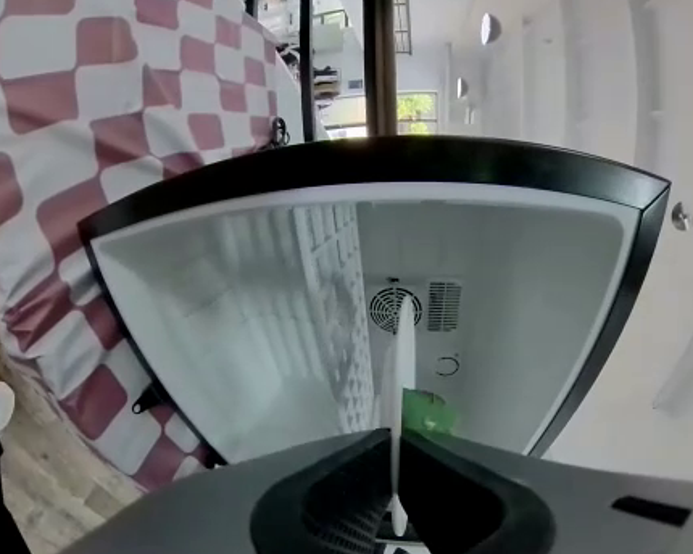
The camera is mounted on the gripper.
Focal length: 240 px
Which sits further from the lens, the point at (424, 339) or the point at (577, 272)?
For the point at (577, 272) versus the point at (424, 339), the deeper object is the point at (424, 339).
How far does the point at (424, 339) sit from the point at (432, 298)?
The segment joining the point at (432, 298) and the point at (424, 339) has a length of 7.4cm.
I'd like the distance from the camera to the point at (495, 269).
The point at (495, 269) is at a depth of 26.6cm.
distance camera the point at (219, 121)
The point at (219, 121) has a depth from the camera of 39.1cm.
What distance separates the point at (524, 231) from the camera?
The point at (524, 231) is at a depth of 19.1cm.
What's the distance to the point at (432, 298) from the camera position?
The scene depth at the point at (432, 298) is 33.4cm.
